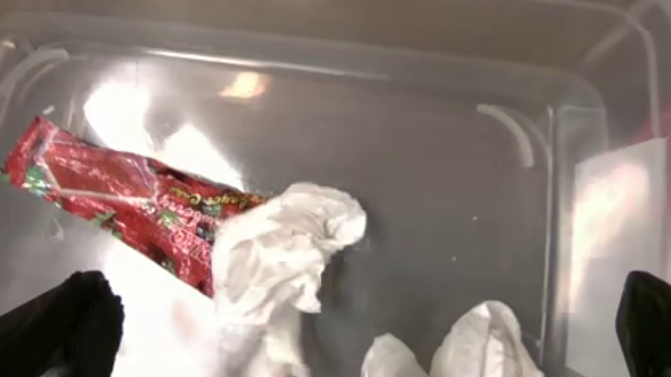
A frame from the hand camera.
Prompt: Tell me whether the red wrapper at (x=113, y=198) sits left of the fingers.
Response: Yes

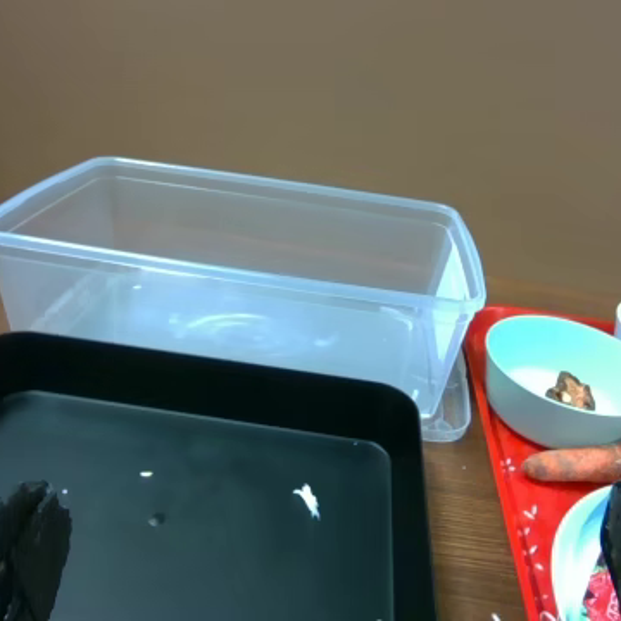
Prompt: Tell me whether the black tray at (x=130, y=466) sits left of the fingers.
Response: Yes

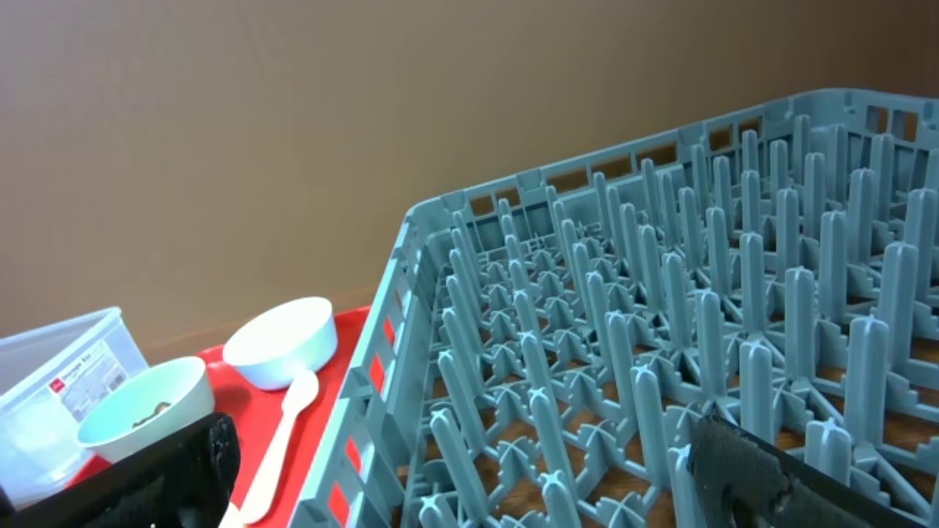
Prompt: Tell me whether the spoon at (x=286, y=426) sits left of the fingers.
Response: Yes

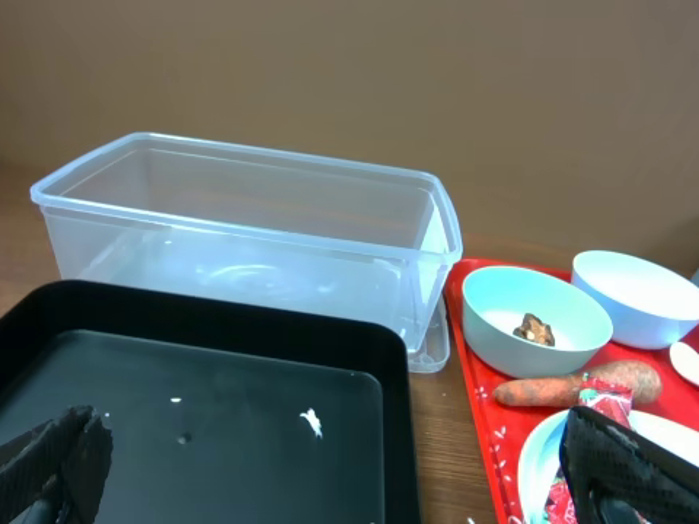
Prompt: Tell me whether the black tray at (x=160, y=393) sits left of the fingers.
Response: Yes

